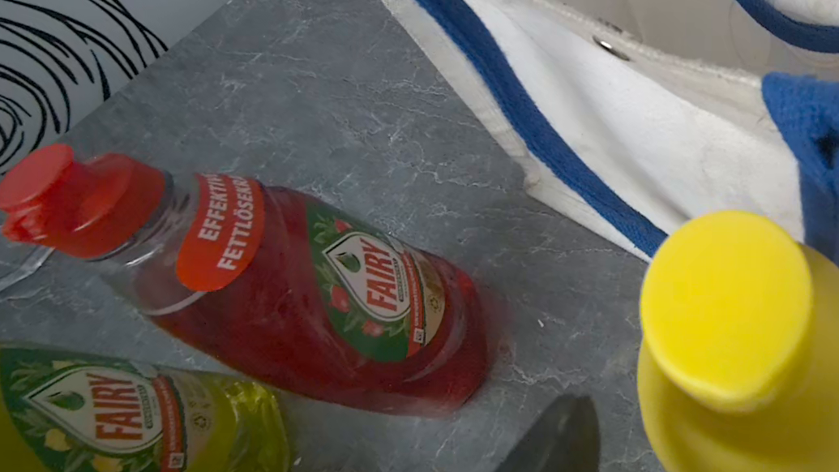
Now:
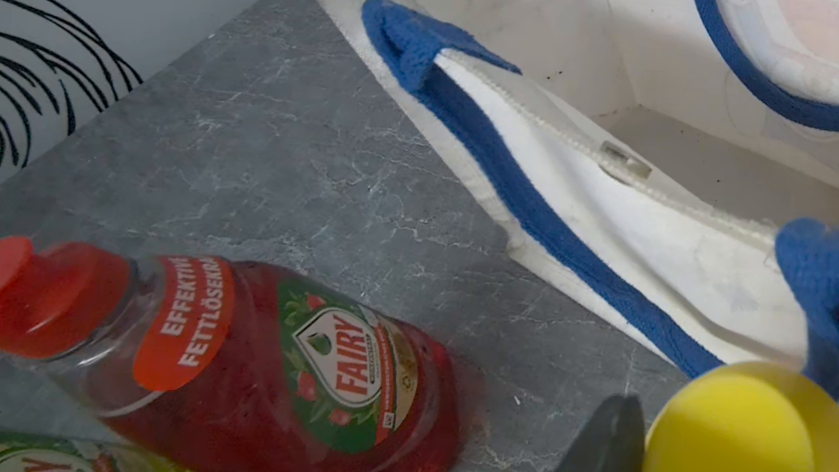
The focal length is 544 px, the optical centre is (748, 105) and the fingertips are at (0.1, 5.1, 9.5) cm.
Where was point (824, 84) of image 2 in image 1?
[827, 7]
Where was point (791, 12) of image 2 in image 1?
out of view
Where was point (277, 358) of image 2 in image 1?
[309, 271]
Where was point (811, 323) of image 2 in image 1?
[799, 166]
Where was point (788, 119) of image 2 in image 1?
[792, 45]
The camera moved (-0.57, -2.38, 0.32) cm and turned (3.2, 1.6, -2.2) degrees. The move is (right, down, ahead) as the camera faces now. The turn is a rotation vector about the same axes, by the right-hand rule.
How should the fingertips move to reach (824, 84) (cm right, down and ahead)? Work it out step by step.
Same point in image 1: (827, 7)
Lens distortion: small, but non-square pixels can throw off triangulation
Depth ≈ 33.3 cm
Right of the camera = (x - centre x) × depth / focal length = (824 - 748) × 33.3 / 544 = 4.7 cm
Down from the camera = (y - centre y) × depth / focal length = (84 - 105) × 33.3 / 544 = -1.3 cm
From the fingertips = (right, down, depth) - fingertips = (4.7, -1.3, 33.3) - (0.1, 5.1, 9.5) = (4.6, -6.4, 23.8) cm
Would closing now pinch that exact spot? no
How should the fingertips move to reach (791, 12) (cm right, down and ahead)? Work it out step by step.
Same point in image 1: out of view, so can't triangulate
Depth ≈ 31.7 cm
Right of the camera ≈ 2.5 cm
Down from the camera ≈ -5.0 cm
From the fingertips = (right, down, depth) - fingertips = (2.5, -5.0, 31.7) - (0.1, 5.1, 9.5) = (2.4, -10.1, 22.2) cm
Would closing now pinch that exact spot? no
